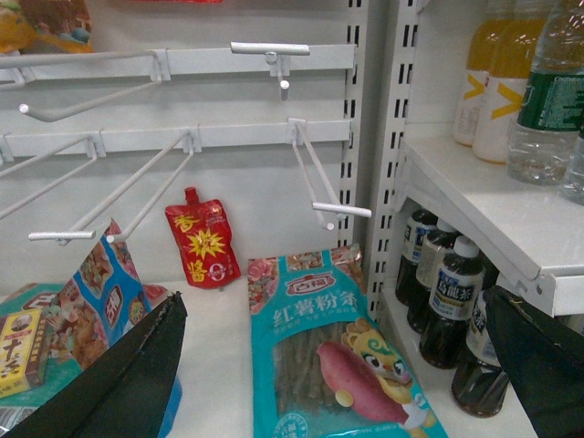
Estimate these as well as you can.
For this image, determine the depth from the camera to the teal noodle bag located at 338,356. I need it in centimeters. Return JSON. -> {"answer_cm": 44.0}
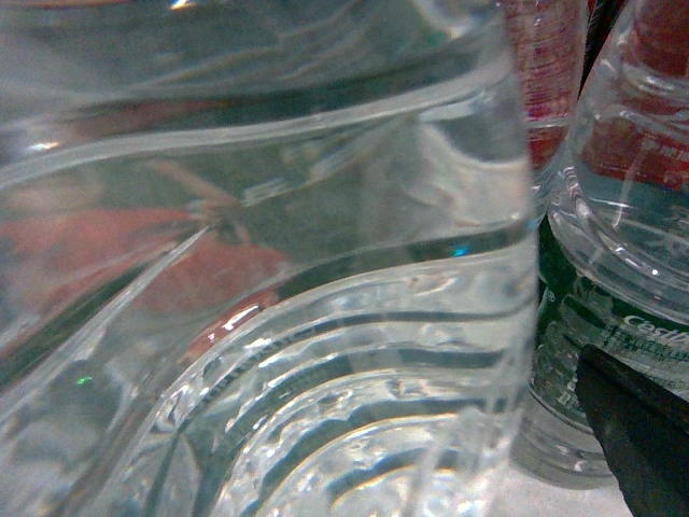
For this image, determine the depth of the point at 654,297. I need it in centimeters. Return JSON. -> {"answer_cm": 9.0}
